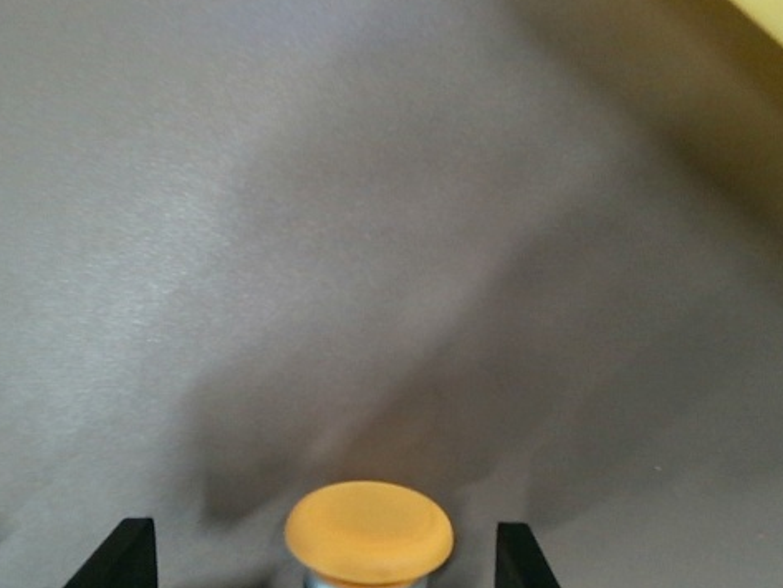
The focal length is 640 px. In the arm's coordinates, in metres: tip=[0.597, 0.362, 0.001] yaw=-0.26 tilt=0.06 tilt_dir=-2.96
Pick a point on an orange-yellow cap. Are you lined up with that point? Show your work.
Orange-yellow cap: pixel (373, 534)
Where the gripper would land: (332, 542)
Offset right in the picture ≈ 0.011 m
Offset up in the picture ≈ 0.011 m
Picture right, in the arm's axes = (cos(yaw), sin(yaw)) = (cos(-0.26), sin(-0.26)) = (0.966, -0.257)
Picture up, in the arm's axes = (-sin(yaw), cos(yaw)) = (0.257, 0.966)
Move = offset right × picture right + offset up × picture up = 0.011 × (0.966, -0.257) + 0.011 × (0.257, 0.966) = (0.013, 0.008) m
Target = tip + move = (0.597, 0.362) + (0.013, 0.008) = (0.610, 0.370) m
Length of the move = √(0.013² + 0.008²) = 0.015 m
Lined up (within 0.02 m)? 0.015 < 0.02, so yes
